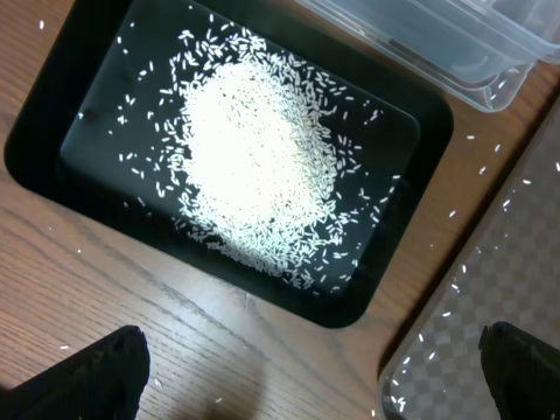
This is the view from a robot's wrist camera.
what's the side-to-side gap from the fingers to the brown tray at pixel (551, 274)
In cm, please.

20.4 cm to the right.

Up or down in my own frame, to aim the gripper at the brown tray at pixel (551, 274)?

Down.

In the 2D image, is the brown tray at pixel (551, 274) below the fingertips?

No.

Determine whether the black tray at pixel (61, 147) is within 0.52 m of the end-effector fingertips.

Yes.

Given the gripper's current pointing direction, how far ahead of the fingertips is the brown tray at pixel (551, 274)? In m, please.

0.194 m.

